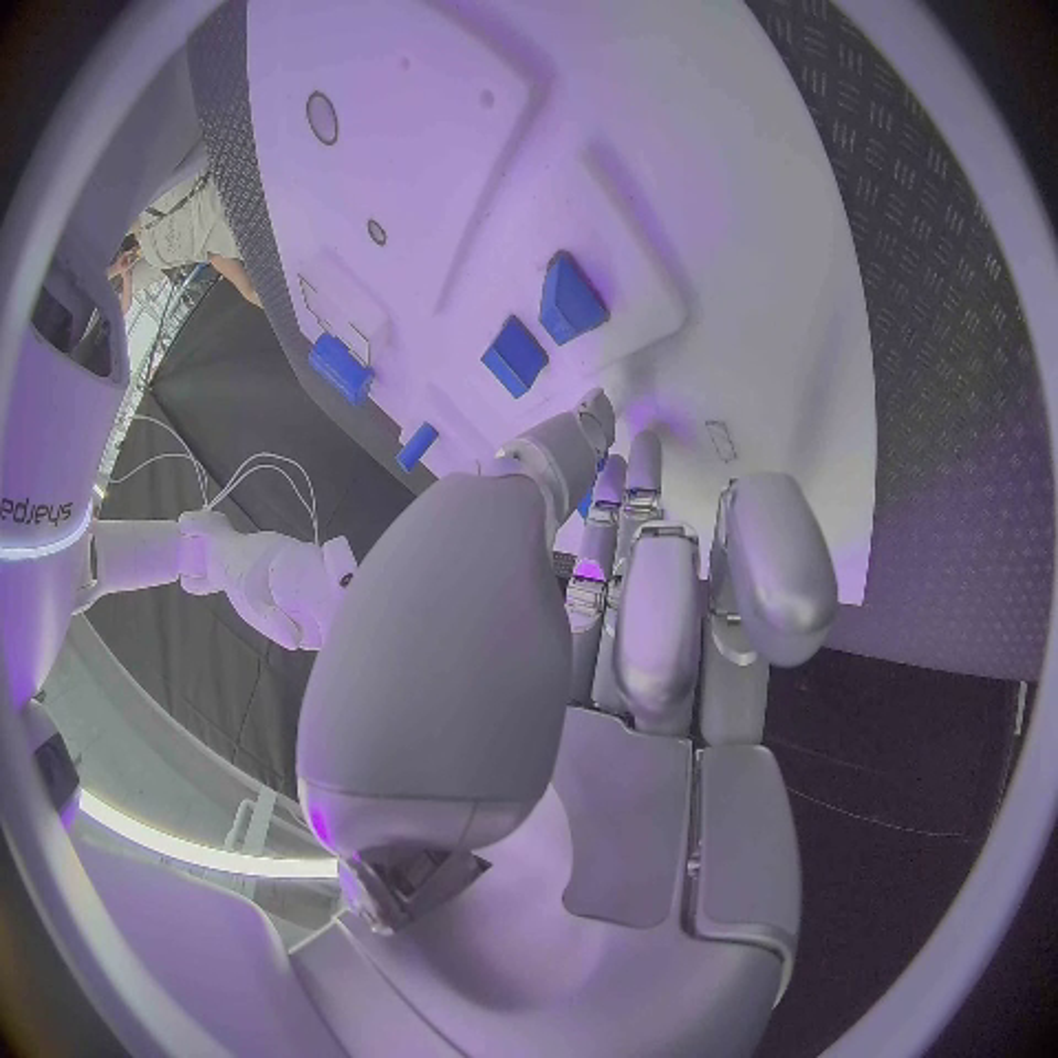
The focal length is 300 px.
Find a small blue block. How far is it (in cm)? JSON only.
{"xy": [571, 307], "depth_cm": 8.1}
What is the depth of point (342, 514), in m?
1.064
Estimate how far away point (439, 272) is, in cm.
10.9
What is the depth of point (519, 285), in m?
0.098
